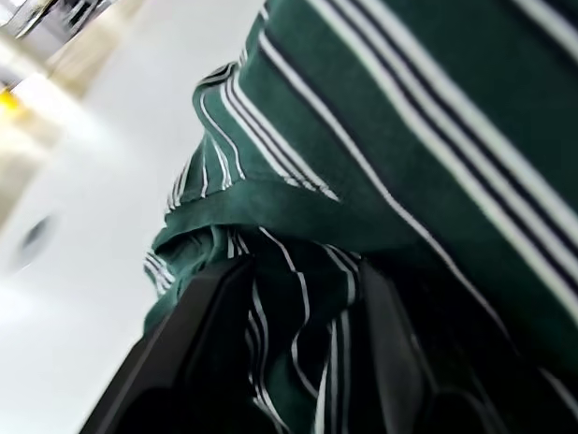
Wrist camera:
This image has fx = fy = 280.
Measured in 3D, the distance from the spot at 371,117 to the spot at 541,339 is 7.5 cm.
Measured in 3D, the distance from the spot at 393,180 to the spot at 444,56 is 3.2 cm.
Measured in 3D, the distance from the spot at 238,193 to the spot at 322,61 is 5.4 cm.
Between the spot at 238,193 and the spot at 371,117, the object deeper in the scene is the spot at 238,193.
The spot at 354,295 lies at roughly 8.6 cm from the camera.
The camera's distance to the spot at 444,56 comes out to 7.2 cm.
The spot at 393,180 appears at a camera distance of 8.1 cm.
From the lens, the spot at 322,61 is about 8.6 cm away.
